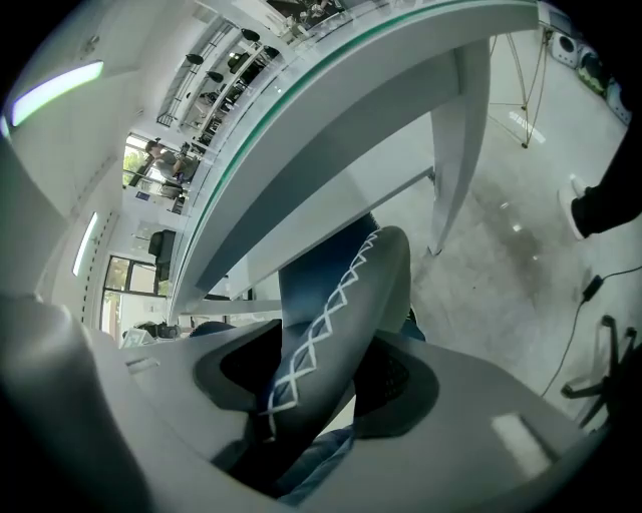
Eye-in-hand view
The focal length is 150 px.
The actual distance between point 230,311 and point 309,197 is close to 46cm.
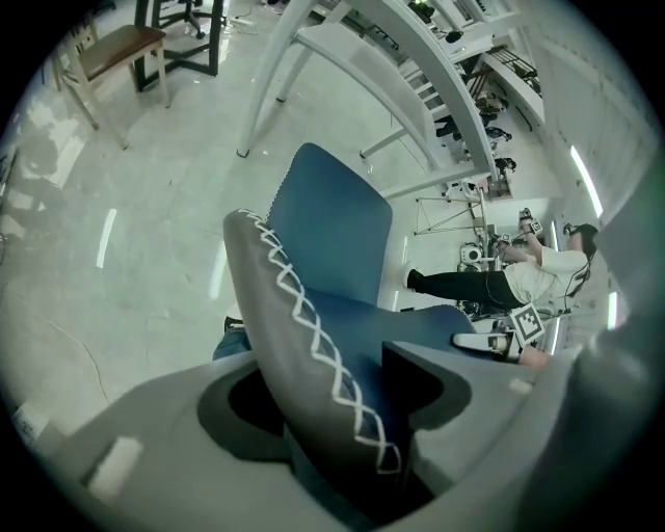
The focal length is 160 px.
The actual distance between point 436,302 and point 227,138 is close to 265cm.
